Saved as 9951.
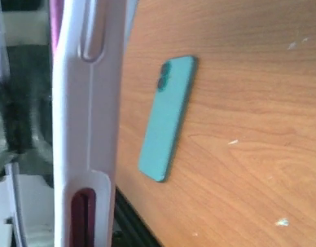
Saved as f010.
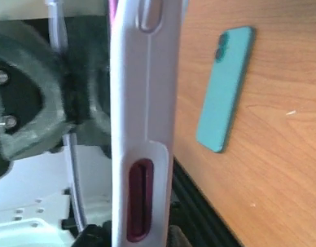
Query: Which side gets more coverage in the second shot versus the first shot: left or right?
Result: left
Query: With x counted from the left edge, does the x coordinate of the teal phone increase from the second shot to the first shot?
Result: no
